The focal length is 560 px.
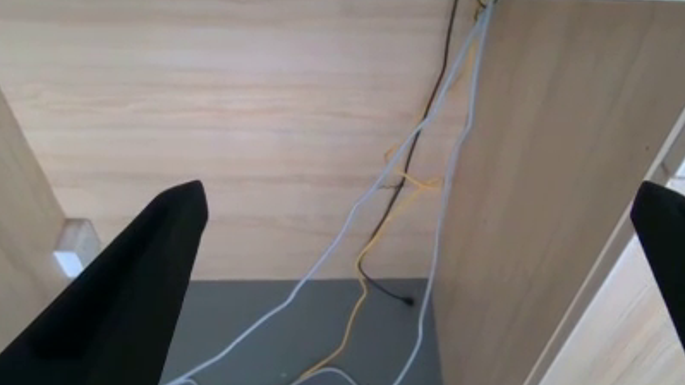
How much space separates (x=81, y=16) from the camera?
3.063 feet

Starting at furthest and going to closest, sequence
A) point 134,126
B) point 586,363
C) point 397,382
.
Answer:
point 397,382
point 134,126
point 586,363

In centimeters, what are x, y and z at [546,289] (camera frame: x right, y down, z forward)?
(24.2, 11.5, 65.2)

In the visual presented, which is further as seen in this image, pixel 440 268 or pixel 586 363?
pixel 440 268

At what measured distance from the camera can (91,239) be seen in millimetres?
1266

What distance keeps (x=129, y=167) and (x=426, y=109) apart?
1.945ft

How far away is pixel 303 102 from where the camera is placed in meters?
1.038

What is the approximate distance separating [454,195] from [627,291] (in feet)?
2.029

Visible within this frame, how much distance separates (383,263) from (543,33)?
2.570ft

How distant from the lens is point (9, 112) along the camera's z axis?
1.049 meters

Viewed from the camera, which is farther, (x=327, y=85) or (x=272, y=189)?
(x=272, y=189)

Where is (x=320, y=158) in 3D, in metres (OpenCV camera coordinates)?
(-0.042, -0.063, 1.131)

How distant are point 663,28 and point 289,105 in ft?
2.295

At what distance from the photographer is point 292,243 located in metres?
1.314

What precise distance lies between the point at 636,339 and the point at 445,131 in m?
0.556

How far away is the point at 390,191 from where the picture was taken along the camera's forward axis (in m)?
1.191

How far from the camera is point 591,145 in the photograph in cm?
55.3

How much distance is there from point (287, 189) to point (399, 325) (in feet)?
1.374

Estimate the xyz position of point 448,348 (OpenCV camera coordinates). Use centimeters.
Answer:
(22.4, 32.8, 116.7)

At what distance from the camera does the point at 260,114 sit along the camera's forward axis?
1060 millimetres

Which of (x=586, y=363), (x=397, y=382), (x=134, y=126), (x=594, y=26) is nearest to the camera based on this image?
(x=594, y=26)

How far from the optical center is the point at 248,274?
4.585ft
